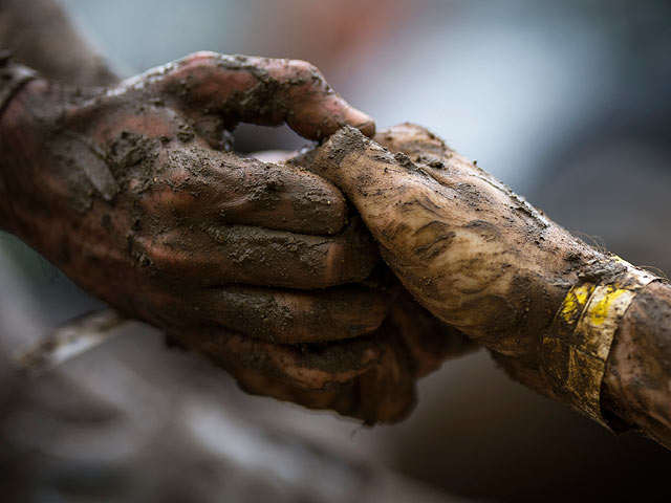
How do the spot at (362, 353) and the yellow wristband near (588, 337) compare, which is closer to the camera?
yellow wristband near (588, 337)

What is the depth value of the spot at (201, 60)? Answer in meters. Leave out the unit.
0.352

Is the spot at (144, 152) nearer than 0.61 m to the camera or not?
Yes.

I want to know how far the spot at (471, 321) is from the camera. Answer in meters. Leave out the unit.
0.301

